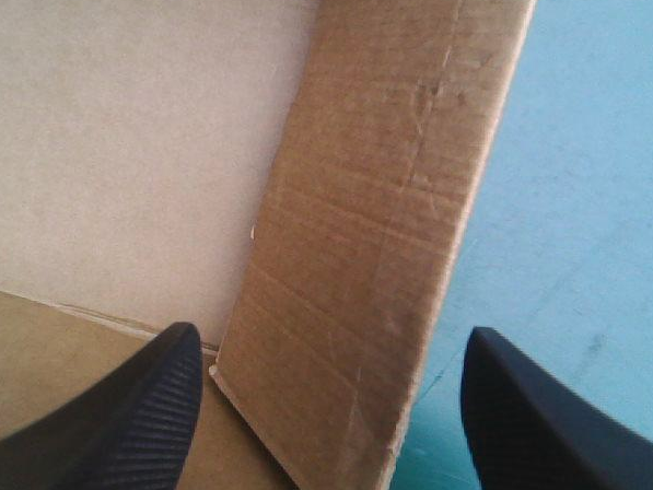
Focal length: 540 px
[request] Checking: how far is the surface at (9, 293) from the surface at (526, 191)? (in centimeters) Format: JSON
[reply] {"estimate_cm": 24.6}
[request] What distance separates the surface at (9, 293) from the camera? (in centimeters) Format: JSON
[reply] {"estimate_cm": 25.9}
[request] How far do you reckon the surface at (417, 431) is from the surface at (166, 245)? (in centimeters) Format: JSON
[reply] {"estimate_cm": 14.6}
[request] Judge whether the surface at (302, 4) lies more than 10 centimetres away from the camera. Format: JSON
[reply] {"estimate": true}
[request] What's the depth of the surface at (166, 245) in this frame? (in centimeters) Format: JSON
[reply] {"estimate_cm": 25.4}
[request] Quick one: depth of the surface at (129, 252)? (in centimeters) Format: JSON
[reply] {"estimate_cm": 25.5}
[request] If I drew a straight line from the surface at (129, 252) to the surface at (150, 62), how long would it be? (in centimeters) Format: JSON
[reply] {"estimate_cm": 8.8}
